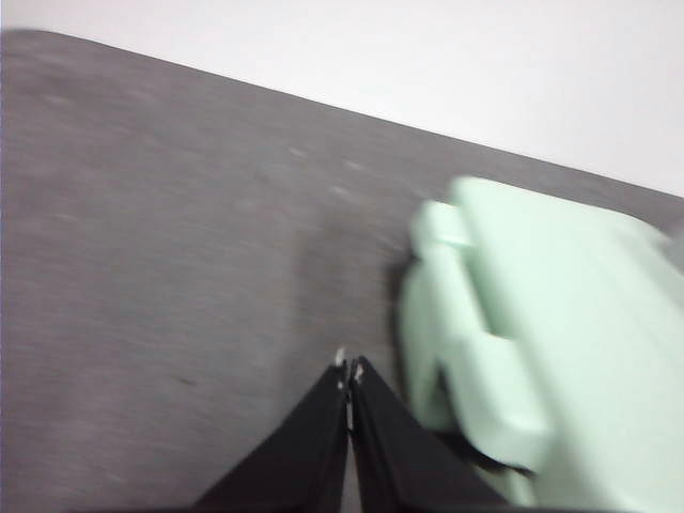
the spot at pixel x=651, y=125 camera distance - 73.1 centimetres
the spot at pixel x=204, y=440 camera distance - 22.4 centimetres
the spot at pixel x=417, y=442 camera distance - 8.0 centimetres
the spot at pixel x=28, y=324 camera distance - 24.9 centimetres
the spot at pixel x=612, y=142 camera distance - 74.5 centimetres
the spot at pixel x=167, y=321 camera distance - 27.6 centimetres
